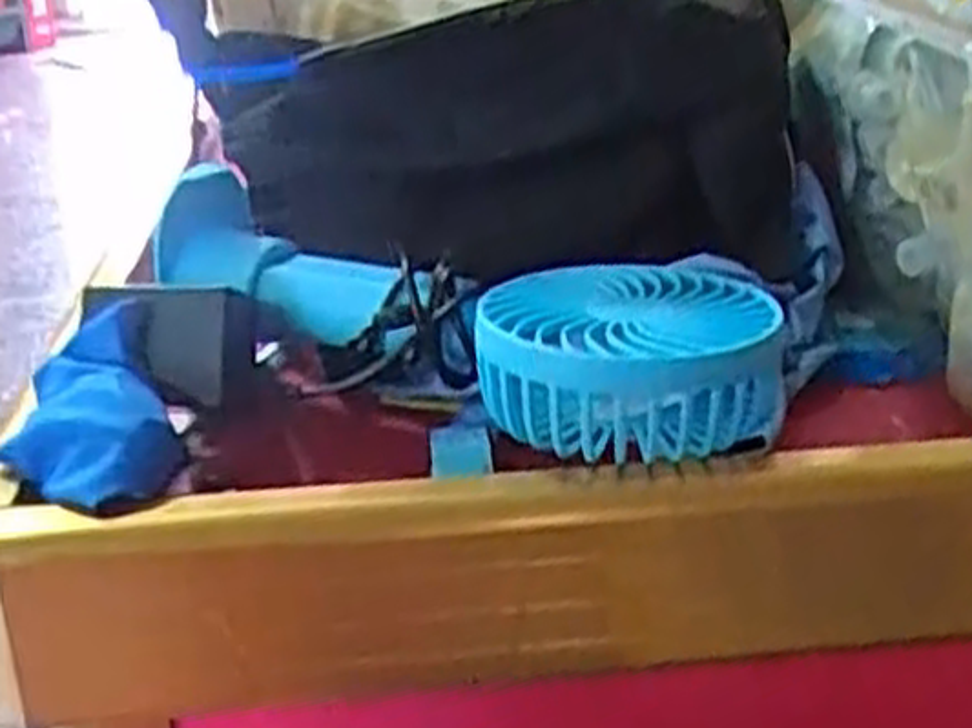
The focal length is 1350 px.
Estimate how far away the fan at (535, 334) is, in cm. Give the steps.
Edges: (154, 264), (787, 397)
Actual size ≈ 23.2 cm
Size in pixels = √((787 − 154)² + (397 − 264)²) = 647 px
Depth = focal length × actual size ÷ size in pixels = 1350 × 23.2 ÷ 647 = 48.4 cm
